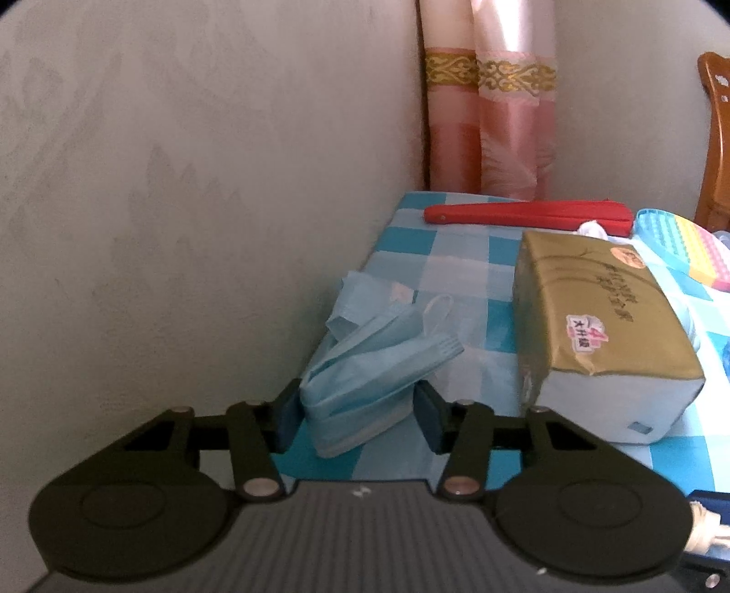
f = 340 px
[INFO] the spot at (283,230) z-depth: 17.5 centimetres
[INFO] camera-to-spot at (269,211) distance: 15.9 centimetres
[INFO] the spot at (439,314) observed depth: 24.7 centimetres
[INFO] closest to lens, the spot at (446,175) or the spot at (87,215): the spot at (87,215)
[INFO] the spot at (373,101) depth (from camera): 28.0 centimetres
